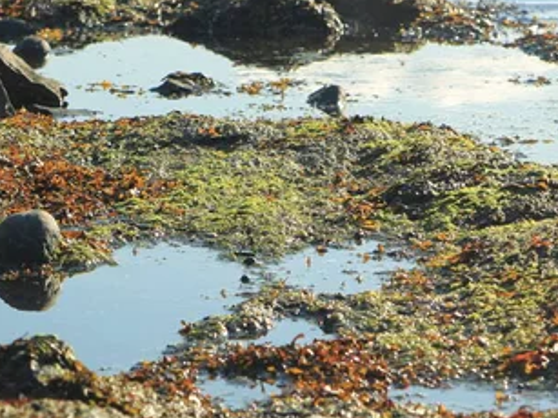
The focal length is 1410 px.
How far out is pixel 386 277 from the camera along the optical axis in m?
15.6

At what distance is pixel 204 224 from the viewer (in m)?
17.3

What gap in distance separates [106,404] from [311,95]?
563 inches

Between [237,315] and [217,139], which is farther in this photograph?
[217,139]

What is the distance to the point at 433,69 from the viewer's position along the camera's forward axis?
92.9 feet

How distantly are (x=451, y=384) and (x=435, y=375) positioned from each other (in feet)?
0.71

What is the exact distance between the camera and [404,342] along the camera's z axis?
44.5 feet

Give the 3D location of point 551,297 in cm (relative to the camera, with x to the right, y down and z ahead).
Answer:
(278, 90, 1453)

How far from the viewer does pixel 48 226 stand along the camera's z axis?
52.3ft

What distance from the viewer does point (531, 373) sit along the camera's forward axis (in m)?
12.9

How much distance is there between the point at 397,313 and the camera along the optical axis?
14386 mm

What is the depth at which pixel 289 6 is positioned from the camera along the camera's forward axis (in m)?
32.0

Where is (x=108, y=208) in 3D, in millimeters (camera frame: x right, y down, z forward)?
(-2172, -13, 17880)

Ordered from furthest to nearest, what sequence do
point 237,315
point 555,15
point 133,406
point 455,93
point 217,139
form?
point 555,15
point 455,93
point 217,139
point 237,315
point 133,406

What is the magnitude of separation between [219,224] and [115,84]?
976cm

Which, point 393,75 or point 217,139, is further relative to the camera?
point 393,75

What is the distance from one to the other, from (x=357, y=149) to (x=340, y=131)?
2.33ft

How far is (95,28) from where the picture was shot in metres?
33.1

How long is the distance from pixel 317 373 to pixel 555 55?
721 inches

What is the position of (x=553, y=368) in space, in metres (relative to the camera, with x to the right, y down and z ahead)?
(2.50, 1.45, 12.98)

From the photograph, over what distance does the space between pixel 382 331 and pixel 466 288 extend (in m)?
1.60

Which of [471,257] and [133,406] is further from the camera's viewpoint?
[471,257]

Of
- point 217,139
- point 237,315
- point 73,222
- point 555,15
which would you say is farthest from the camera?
point 555,15
